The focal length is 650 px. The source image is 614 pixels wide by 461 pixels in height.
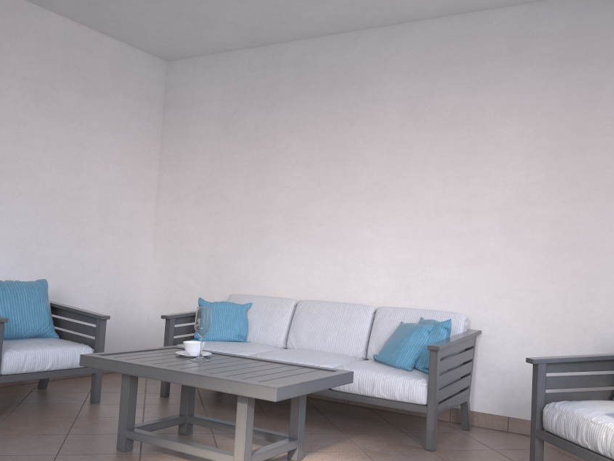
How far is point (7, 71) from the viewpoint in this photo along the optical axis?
4824 mm

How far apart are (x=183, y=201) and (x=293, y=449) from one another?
10.3 feet

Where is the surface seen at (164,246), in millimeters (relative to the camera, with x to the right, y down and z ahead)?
(-1315, 148, 6012)

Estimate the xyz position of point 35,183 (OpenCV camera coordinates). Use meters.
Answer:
(-2.09, -0.37, 5.03)

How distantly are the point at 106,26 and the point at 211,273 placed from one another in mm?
2241

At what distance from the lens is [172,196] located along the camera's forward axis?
19.7 ft

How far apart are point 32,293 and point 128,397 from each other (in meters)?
1.57

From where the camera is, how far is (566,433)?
10.0ft

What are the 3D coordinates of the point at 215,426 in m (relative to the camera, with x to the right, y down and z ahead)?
(-0.51, 1.09, 3.63)

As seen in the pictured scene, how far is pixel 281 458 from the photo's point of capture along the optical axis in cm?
338

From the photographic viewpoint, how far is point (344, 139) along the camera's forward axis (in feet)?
16.7

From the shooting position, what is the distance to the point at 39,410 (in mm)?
4168

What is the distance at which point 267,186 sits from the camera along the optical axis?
5.45 meters

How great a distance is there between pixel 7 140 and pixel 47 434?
7.56 ft

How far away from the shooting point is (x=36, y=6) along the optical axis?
5014 mm

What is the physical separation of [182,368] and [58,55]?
10.4 ft

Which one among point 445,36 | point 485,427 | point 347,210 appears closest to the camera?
point 485,427

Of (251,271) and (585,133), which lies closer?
(585,133)

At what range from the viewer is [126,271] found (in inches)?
229

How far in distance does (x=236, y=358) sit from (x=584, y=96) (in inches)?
109

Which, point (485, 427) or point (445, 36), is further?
point (445, 36)

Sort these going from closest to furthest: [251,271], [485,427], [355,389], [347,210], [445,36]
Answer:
1. [355,389]
2. [485,427]
3. [445,36]
4. [347,210]
5. [251,271]

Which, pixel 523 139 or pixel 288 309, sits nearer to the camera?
pixel 523 139
